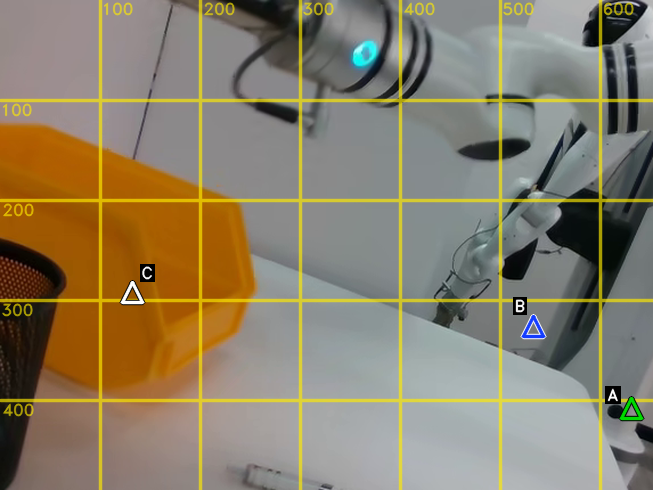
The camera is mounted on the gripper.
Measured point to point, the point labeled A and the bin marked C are 187.0 centimeters apart.
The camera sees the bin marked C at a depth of 40.7 centimeters.
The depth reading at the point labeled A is 195.5 centimeters.
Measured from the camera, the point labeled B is 247.9 centimeters away.
